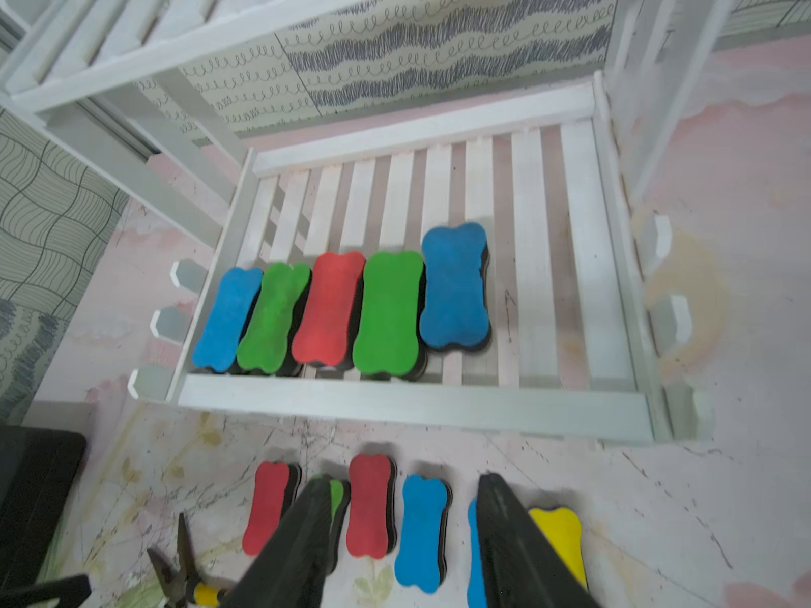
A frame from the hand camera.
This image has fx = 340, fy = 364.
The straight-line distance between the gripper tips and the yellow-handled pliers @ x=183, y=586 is 359 mm.
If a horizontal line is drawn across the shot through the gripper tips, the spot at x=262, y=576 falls below it.
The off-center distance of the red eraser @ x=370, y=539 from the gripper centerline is 26 mm left.
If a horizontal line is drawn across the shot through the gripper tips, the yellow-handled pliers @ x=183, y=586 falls below it.
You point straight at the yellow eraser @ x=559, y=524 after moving 112 mm right and 155 mm down.
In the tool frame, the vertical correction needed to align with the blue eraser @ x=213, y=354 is 45 mm down.
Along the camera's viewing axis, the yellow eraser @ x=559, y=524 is 243 mm out.
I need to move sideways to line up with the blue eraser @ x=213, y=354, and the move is 126 mm left.
